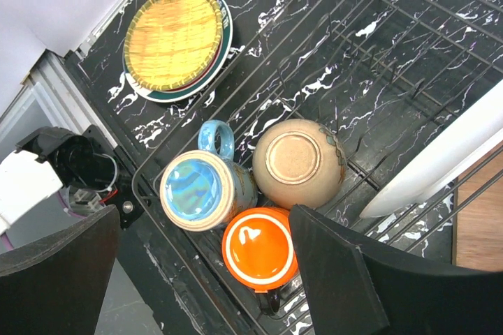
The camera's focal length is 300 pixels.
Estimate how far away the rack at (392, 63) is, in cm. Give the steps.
Real size ≈ 36.8 cm
Opposite edges: (264, 25), (425, 252)
Size in pixels = √((425 - 264)² + (252 - 25)²) = 278 px
Depth = focal length · real size / size in pixels = 300 · 36.8 / 278 = 39.7 cm
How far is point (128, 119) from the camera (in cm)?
53.2
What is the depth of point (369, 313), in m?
0.077
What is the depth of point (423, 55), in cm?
36.7
